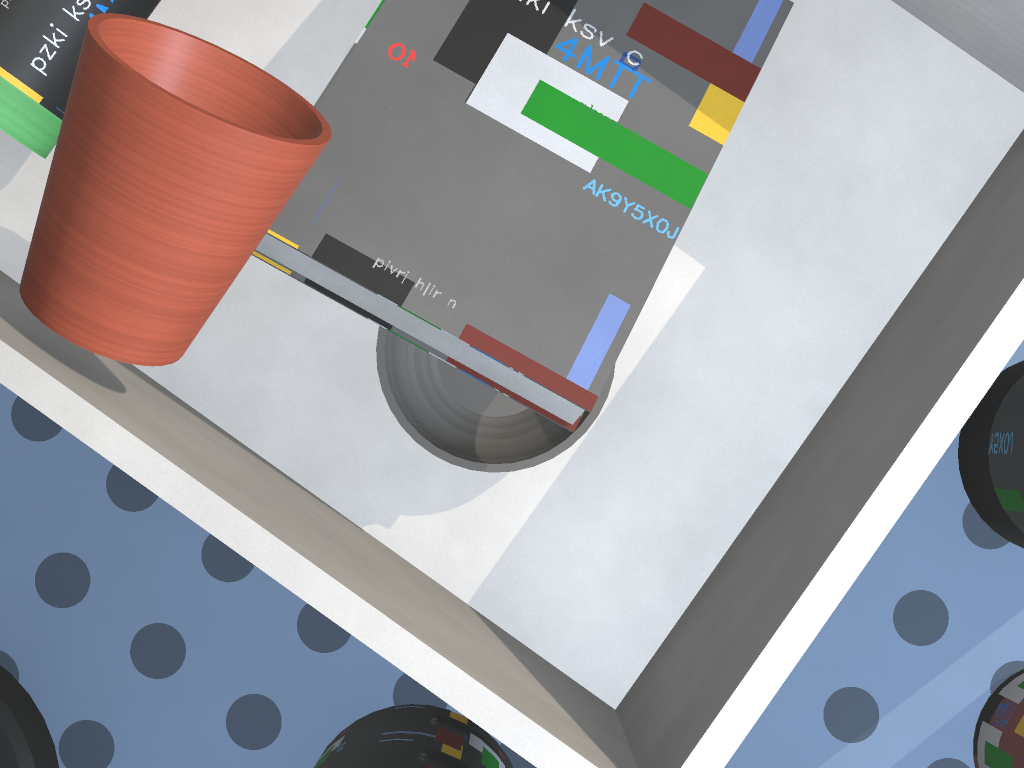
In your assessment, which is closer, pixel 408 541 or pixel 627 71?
pixel 627 71

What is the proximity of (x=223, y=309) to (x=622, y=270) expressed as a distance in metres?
0.165

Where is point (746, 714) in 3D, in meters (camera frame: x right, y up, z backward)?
(0.064, -0.090, -0.444)

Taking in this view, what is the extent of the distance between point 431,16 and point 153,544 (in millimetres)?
224

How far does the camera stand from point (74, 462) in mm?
617

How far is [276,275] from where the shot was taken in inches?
24.28

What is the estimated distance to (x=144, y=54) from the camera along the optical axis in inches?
19.61

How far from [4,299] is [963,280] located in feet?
1.036

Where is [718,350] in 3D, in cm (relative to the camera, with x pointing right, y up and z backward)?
(7.8, 1.3, -61.5)

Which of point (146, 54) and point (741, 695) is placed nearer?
point (741, 695)

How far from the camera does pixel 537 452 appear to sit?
0.586m

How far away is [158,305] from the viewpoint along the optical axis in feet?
1.559

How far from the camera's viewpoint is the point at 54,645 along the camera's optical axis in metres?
0.614

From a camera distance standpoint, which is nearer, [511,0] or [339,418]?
[511,0]

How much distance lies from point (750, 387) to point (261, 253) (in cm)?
19.6

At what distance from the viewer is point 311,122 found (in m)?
0.497

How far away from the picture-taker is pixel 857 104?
2.031 ft

